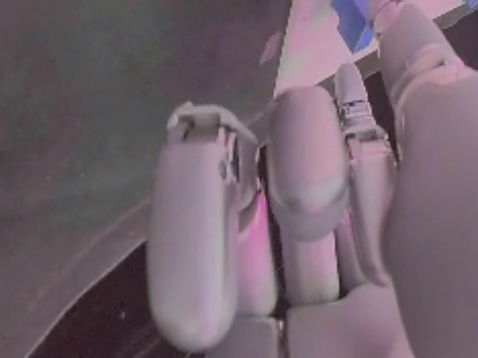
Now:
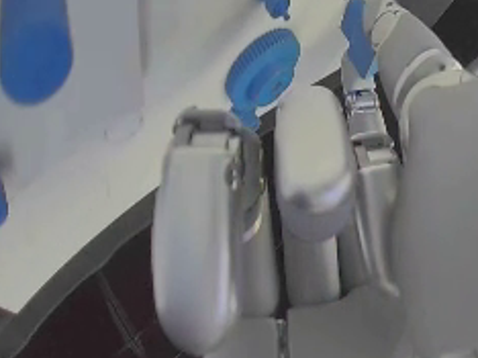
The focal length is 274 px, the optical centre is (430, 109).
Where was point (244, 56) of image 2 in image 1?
out of view
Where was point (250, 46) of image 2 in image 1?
out of view
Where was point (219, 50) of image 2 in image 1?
out of view
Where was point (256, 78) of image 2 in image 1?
out of view
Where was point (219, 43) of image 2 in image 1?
out of view
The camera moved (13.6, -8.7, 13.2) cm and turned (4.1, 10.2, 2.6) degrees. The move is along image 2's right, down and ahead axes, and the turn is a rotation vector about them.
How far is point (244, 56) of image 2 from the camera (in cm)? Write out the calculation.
In image 1: out of view, so can't triangulate
Depth by eye ≈ 15.3 cm
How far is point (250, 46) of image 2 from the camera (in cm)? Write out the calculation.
In image 1: out of view, so can't triangulate
Depth by eye ≈ 15.4 cm
